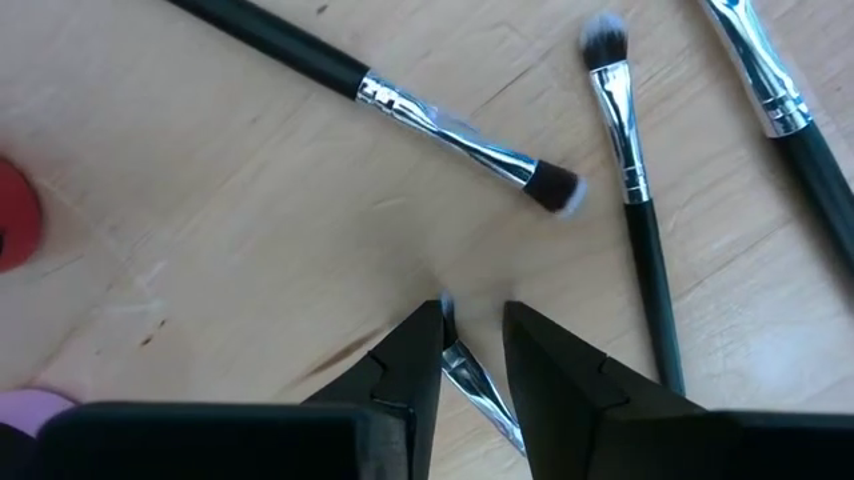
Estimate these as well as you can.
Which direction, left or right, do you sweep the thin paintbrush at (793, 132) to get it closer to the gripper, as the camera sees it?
left
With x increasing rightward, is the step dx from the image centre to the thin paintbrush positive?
yes
